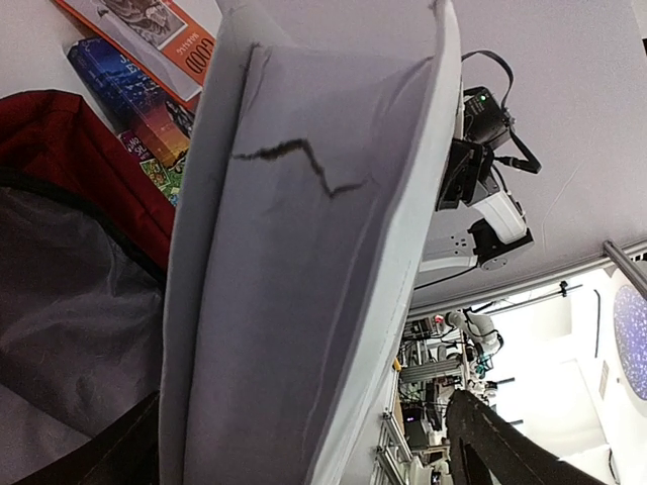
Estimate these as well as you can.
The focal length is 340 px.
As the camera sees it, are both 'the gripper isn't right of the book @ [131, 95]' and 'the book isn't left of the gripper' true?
no

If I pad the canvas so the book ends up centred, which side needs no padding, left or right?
right

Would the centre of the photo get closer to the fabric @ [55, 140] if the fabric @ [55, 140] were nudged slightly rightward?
yes

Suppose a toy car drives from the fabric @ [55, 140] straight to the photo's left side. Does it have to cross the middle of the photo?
no

